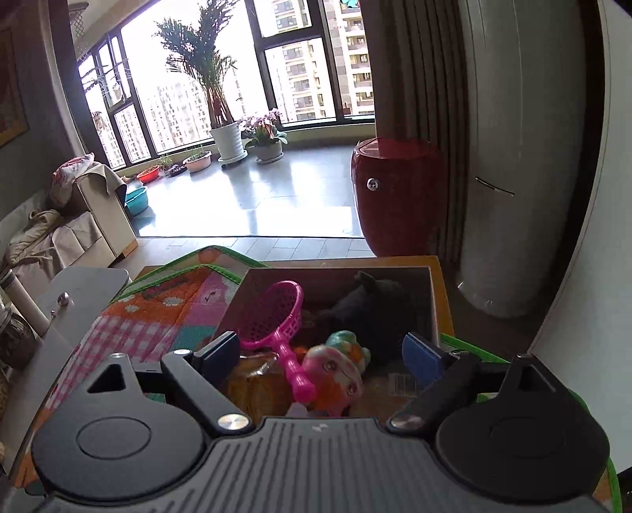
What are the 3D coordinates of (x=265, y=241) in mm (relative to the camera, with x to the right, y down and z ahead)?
(-290, -130, 1538)

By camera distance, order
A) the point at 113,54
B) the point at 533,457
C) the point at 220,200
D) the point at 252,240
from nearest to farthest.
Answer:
the point at 533,457 → the point at 252,240 → the point at 220,200 → the point at 113,54

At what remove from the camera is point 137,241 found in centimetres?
180.5

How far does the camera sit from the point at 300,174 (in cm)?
224.6

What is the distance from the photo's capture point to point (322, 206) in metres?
1.758

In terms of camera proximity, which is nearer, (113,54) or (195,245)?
(195,245)

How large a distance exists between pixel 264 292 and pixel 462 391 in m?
0.259

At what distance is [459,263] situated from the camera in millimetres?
1079

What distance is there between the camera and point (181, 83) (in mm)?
2658

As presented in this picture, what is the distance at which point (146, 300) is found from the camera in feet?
1.356

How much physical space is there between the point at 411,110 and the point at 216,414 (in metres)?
1.000

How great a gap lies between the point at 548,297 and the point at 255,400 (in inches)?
41.85

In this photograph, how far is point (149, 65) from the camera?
98.88 inches

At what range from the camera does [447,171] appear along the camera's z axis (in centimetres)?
88.8

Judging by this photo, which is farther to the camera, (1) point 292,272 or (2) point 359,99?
(2) point 359,99

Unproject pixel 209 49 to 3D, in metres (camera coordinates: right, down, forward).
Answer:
(-1.110, -2.191, 2.206)
